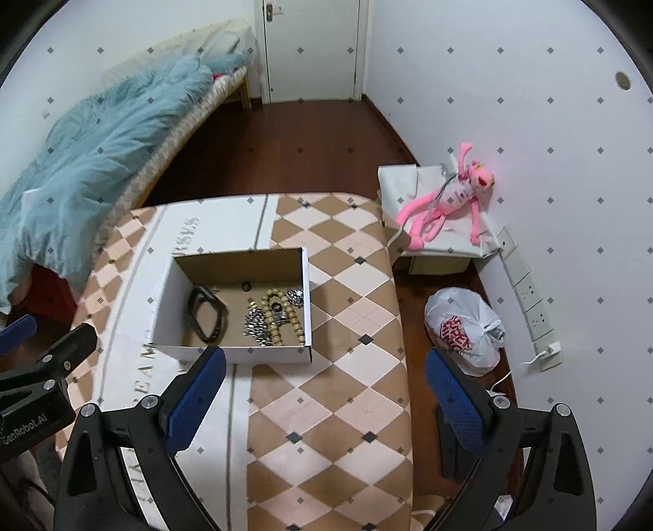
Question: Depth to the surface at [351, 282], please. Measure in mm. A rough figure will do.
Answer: Roughly 350 mm from the viewpoint.

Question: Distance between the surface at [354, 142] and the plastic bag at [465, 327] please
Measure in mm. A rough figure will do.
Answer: Just about 1362 mm.

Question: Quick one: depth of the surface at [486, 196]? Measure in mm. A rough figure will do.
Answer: It's roughly 688 mm from the lens.

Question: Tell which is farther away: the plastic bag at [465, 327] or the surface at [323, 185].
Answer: The surface at [323, 185] is deeper.

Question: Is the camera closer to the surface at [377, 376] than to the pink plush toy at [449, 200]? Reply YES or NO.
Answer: YES

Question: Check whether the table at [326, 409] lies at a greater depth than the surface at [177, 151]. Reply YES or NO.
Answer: NO

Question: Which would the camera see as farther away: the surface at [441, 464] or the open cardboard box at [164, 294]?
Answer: The surface at [441, 464] is further.

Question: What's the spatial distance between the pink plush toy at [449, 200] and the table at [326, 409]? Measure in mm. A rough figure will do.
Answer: 755 mm or so.

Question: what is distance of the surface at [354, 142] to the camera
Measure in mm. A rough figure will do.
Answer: Close to 1467 mm.

